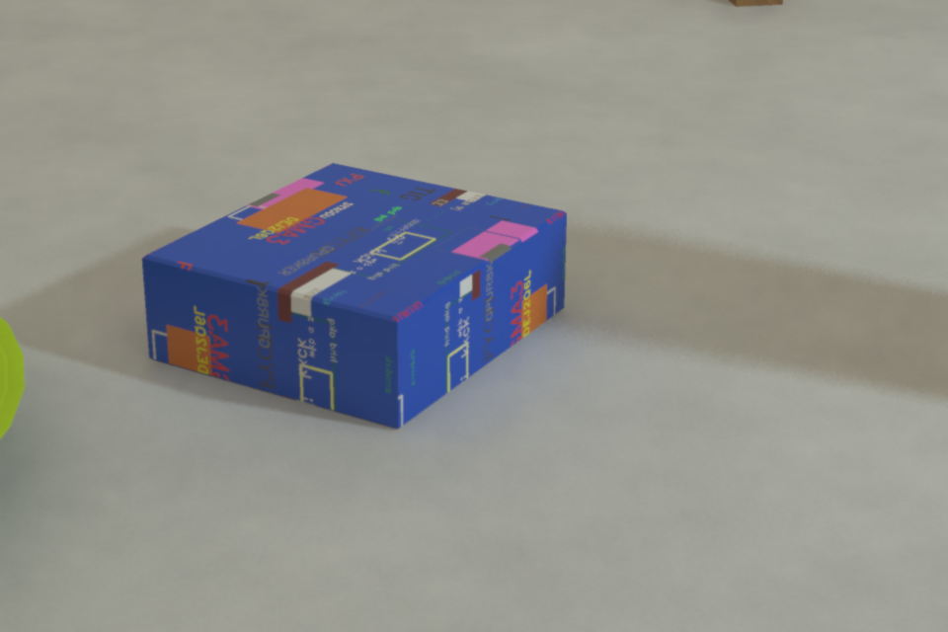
So how far away from us is the box at <356, 290> in this picture? -> about 40.5 centimetres
Under 97 centimetres from the camera, the point at <314, 350>? (yes/no) -> yes
how far away is the box at <356, 290> from the point at <314, 350> -> about 1.6 centimetres
Measure the straight-line distance from the point at <356, 11> to the point at <577, 219>. -> about 24.7 centimetres
